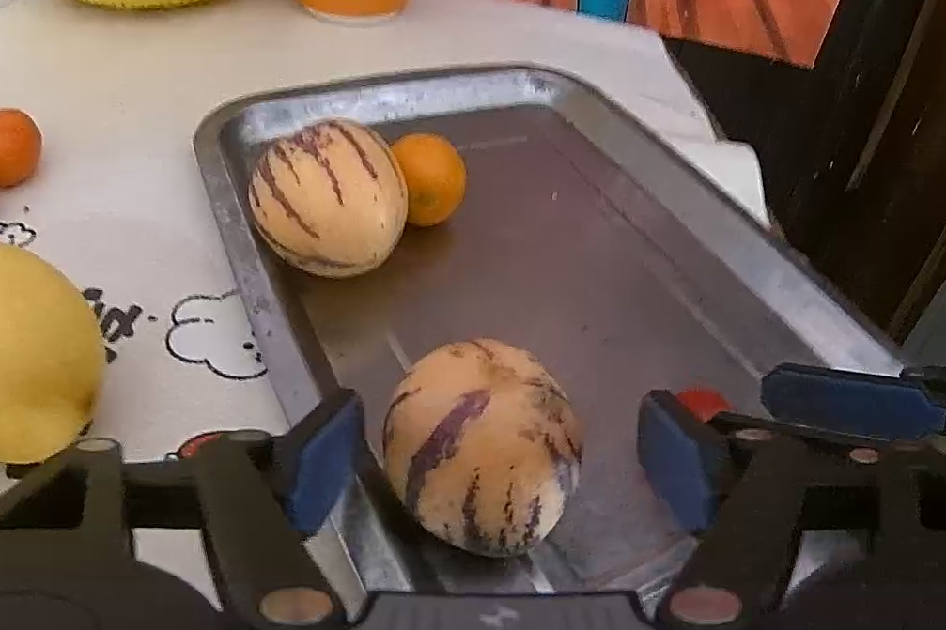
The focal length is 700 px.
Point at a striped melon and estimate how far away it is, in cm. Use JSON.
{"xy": [482, 447], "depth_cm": 14.5}
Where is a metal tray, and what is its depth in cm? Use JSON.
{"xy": [683, 231], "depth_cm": 29.2}
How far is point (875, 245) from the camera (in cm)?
90.1
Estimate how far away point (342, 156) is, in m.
0.215
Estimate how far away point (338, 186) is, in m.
0.211
